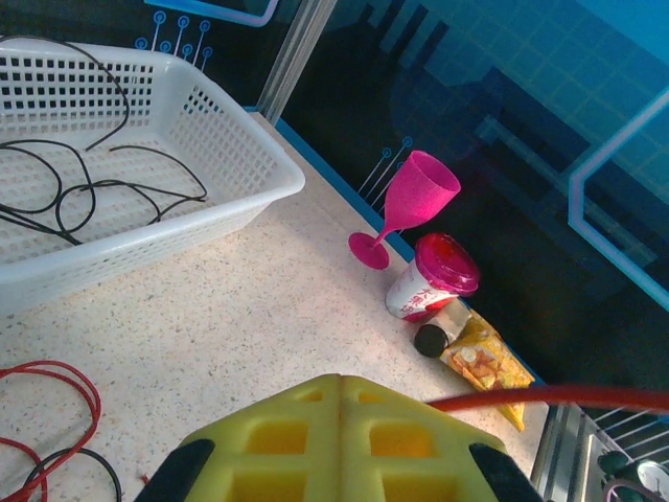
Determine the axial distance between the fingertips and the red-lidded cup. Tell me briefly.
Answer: 360 millimeters ahead.
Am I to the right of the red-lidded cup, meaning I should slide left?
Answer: No
